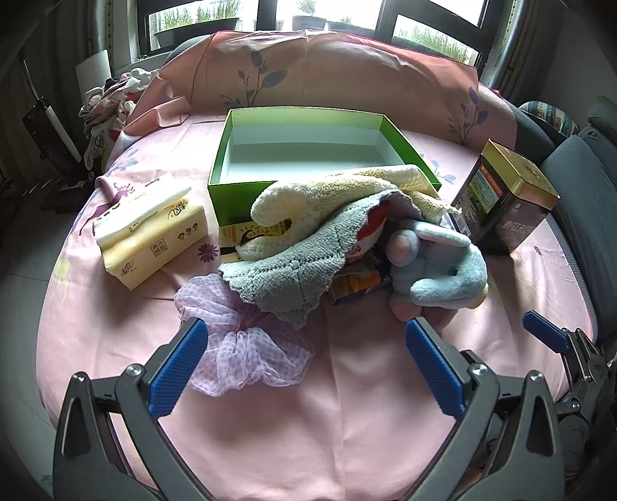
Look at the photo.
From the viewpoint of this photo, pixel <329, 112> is 13.6 inches away.
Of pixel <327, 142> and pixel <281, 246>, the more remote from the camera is pixel <327, 142>.
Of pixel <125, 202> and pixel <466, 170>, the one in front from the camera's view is pixel <125, 202>.
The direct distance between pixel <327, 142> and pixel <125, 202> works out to 13.4 inches.
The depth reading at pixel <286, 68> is 16.9 inches.
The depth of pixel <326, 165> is 14.1 inches.
